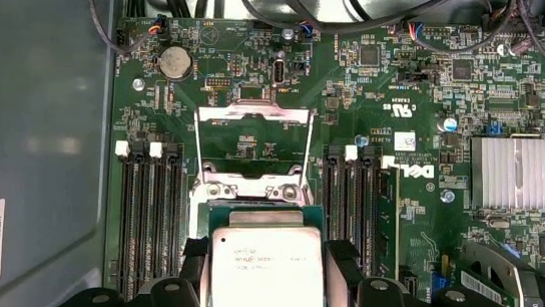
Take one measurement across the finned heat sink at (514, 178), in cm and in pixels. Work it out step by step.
True span ~ 4.1 cm
Opposite edges: (514, 138), (514, 209)
Span in pixels = 209 - 138 = 71 px
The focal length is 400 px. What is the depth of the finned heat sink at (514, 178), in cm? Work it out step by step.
Depth = focal length * true span / span in pixels = 400 * 4.1 / 71 = 23.1 cm
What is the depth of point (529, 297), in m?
0.17
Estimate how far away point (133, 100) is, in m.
0.25
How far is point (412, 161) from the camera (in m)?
0.24
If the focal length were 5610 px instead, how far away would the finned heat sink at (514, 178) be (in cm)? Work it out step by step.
Depth = focal length * true span / span in pixels = 5610 * 4.1 / 71 = 324.0 cm
